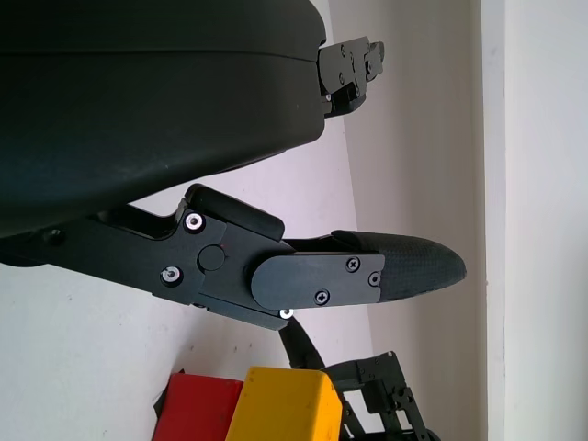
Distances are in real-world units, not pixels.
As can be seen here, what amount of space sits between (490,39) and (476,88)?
0.066 m

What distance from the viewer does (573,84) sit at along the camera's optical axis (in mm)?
521

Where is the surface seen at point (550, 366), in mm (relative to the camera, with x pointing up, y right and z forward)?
(-291, 504, 697)

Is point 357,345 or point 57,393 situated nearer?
point 57,393

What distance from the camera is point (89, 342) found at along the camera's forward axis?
0.170 meters

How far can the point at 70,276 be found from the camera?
163mm

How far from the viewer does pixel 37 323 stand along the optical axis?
149 mm

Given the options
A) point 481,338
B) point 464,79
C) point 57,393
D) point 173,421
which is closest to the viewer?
point 57,393

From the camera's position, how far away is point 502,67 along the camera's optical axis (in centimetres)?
51.6

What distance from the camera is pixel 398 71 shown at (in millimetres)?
563

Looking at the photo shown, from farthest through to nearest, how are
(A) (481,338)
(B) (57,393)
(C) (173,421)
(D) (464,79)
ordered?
(A) (481,338)
(D) (464,79)
(C) (173,421)
(B) (57,393)

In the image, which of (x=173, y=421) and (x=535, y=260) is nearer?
(x=173, y=421)

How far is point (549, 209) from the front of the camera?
593 millimetres

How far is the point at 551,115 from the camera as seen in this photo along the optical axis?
543mm

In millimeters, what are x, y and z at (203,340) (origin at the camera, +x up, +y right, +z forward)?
(-84, -61, 244)

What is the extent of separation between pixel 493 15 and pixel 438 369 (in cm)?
63.6

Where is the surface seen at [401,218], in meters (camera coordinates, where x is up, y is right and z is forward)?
(-0.002, 0.192, 0.642)

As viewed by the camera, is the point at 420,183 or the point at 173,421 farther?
the point at 420,183

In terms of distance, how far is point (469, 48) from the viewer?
52.3 cm

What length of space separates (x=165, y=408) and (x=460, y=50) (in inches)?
22.70

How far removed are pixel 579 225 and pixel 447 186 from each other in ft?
0.736

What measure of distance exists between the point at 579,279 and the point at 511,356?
201 mm

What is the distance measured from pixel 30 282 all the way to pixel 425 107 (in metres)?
0.565
